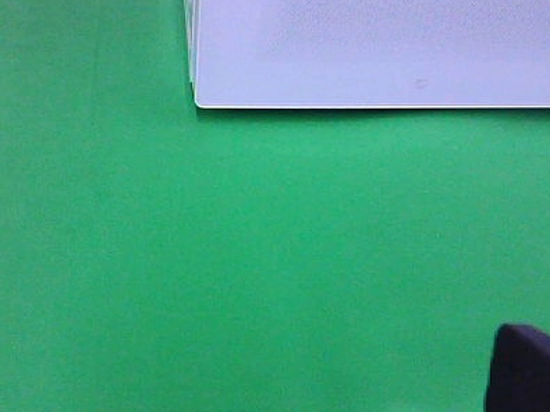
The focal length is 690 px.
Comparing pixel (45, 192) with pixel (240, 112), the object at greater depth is pixel (240, 112).
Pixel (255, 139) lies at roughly 0.538 m from the camera.
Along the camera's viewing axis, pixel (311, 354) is 0.424 m out.
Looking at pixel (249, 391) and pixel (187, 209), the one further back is pixel (187, 209).
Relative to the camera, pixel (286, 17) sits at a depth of 0.476 m.
